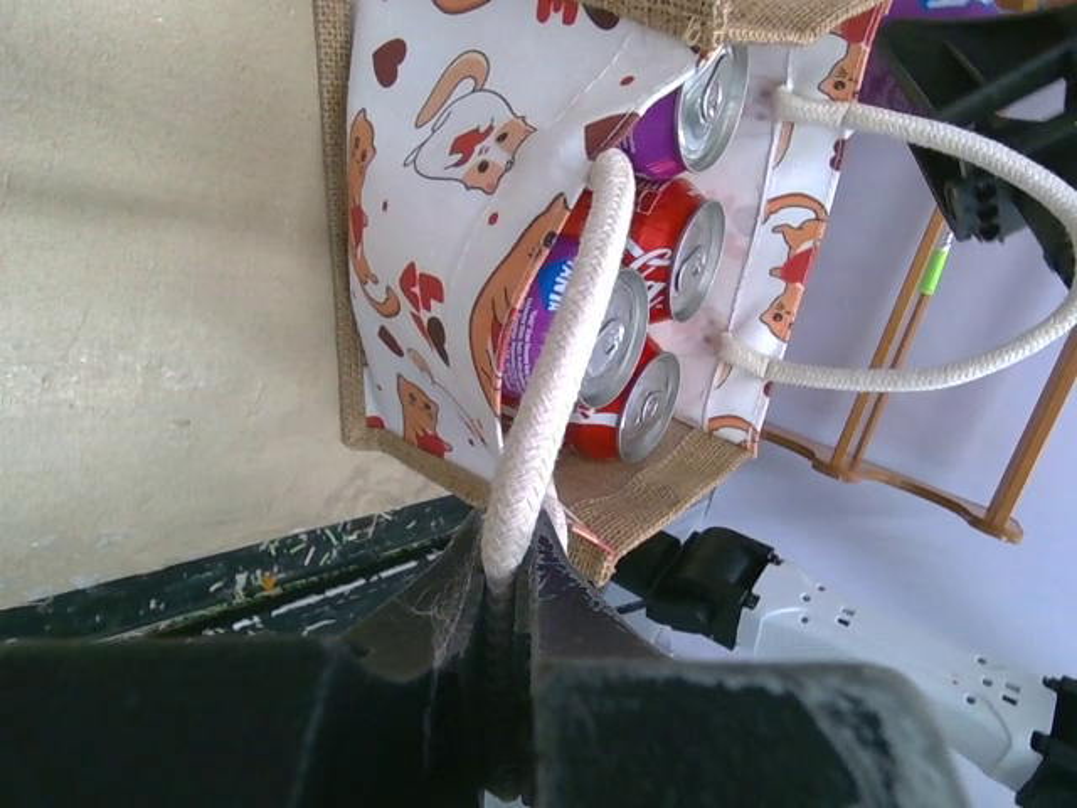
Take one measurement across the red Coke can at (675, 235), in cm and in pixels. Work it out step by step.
Actual size ≈ 5.9 cm
Edge pixels: (659, 320), (686, 181)
Size in the image = sqrt((686 - 659)^2 + (320 - 181)^2) = 142 px
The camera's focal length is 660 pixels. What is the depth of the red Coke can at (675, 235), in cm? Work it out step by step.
Depth = focal length * actual size / size in the image = 660 * 5.9 / 142 = 27.4 cm
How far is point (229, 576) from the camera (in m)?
0.299
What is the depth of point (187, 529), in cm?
26.6
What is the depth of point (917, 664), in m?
0.441
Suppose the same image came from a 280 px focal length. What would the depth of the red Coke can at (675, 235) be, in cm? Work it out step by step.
Depth = focal length * actual size / size in the image = 280 * 5.9 / 142 = 11.6 cm
